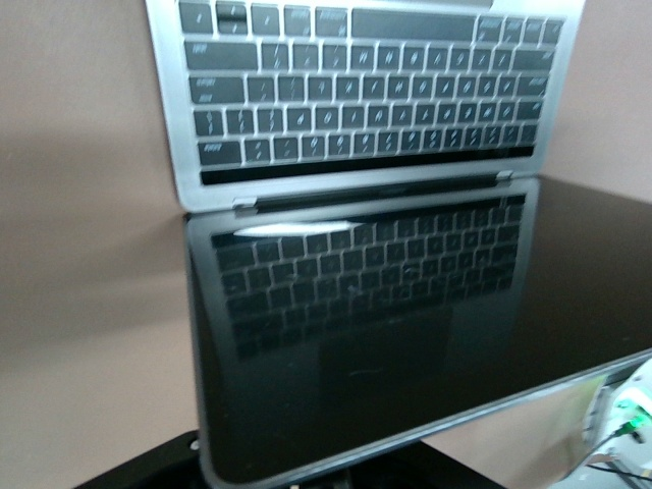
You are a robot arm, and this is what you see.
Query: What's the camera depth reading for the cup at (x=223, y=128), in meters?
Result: cup not visible
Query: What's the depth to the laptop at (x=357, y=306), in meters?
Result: 0.164 m
